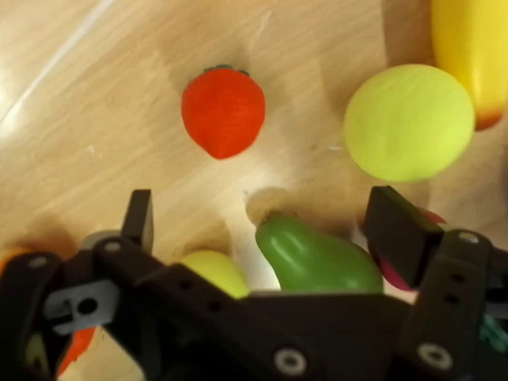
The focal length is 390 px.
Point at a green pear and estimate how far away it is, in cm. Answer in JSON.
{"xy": [318, 256], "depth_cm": 24.0}
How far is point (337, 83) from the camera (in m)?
0.222
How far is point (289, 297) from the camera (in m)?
0.093
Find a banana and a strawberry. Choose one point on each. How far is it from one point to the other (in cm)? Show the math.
Banana: pixel (477, 47), depth: about 18.6 cm
Strawberry: pixel (224, 111), depth: about 18.6 cm
Difference in the image plane: about 12.4 cm
Depth difference = 18.6 - 18.6 = 0.0 cm
Distance = sqrt(difference in the image plane^2 + depth difference^2) = sqrt(12.4^2 + 0.0^2) = 12.4 cm
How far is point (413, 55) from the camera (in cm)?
21.6
